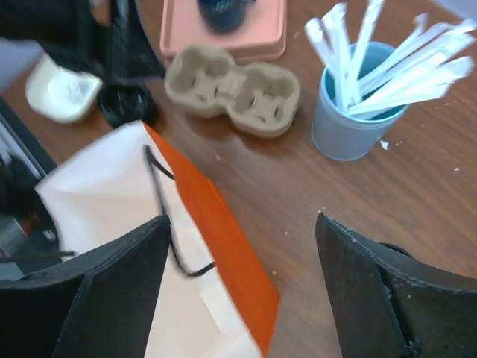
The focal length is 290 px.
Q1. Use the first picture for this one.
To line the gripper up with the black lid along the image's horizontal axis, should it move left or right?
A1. Left

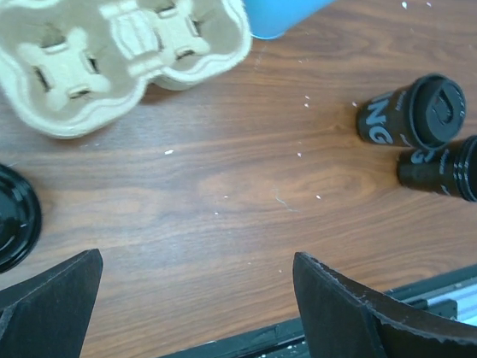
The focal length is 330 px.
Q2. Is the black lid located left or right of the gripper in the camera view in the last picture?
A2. Right

